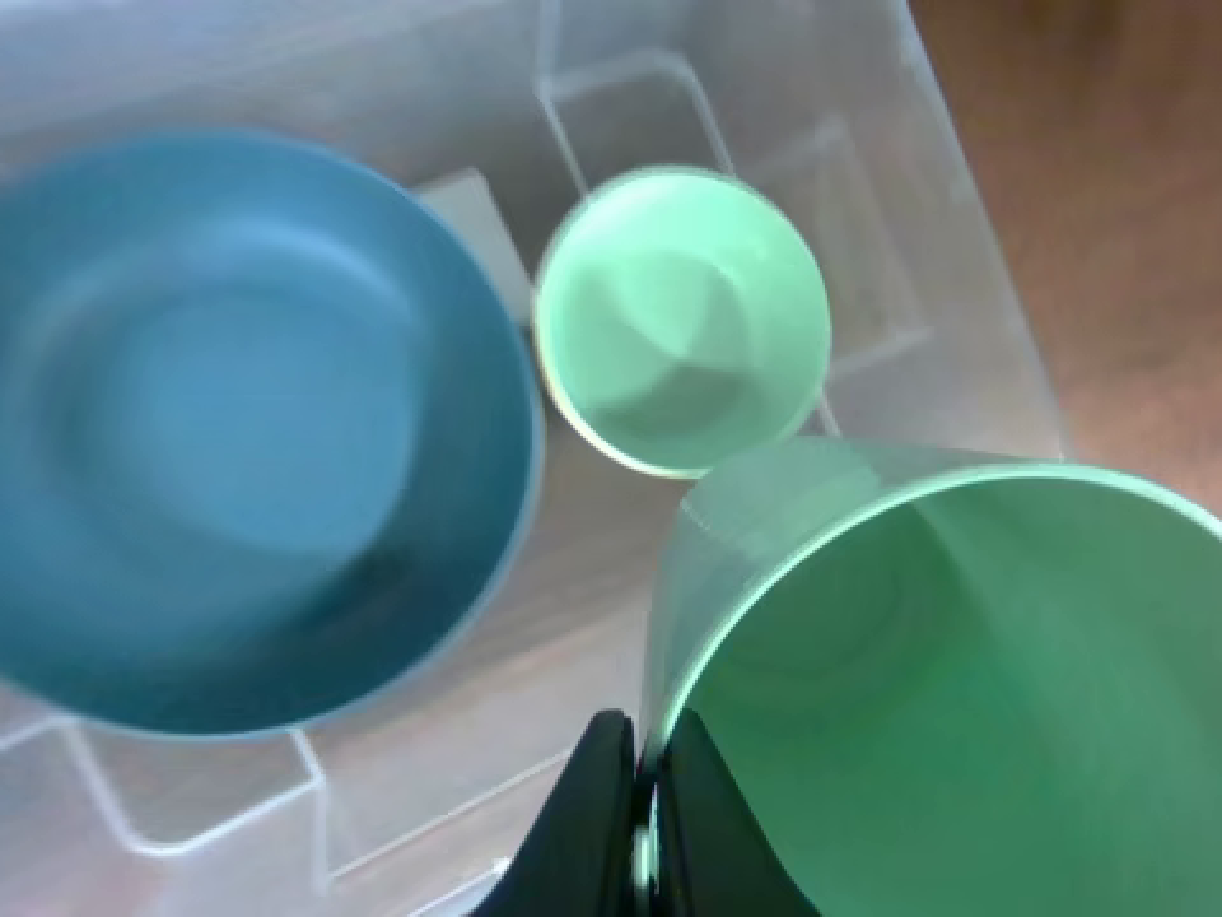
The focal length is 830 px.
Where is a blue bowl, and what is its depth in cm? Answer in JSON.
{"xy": [202, 419], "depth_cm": 31.4}
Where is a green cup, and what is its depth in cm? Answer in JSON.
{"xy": [976, 640], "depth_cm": 16.5}
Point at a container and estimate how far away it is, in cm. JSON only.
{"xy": [16, 813], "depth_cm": 31.8}
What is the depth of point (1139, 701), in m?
0.132
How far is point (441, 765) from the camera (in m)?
0.362
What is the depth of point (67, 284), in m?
0.281
